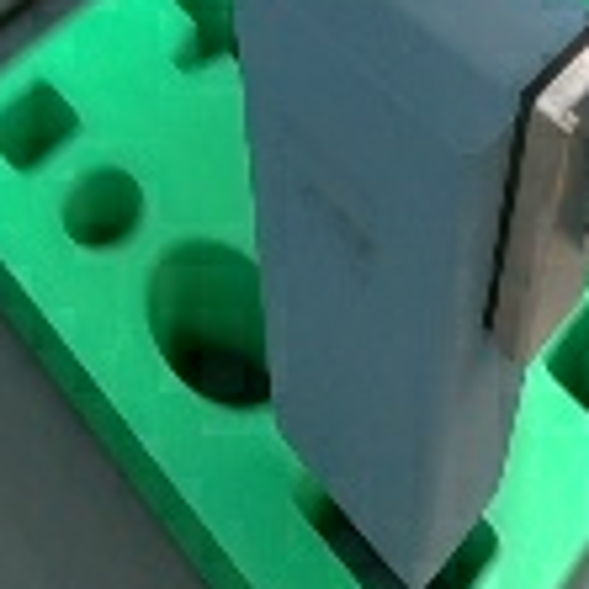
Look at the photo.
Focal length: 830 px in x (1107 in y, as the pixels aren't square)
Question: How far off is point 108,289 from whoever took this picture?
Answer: approx. 269 millimetres

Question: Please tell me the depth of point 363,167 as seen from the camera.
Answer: approx. 127 millimetres

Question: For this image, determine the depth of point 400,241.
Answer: approx. 127 millimetres

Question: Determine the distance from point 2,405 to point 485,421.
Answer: approx. 207 millimetres

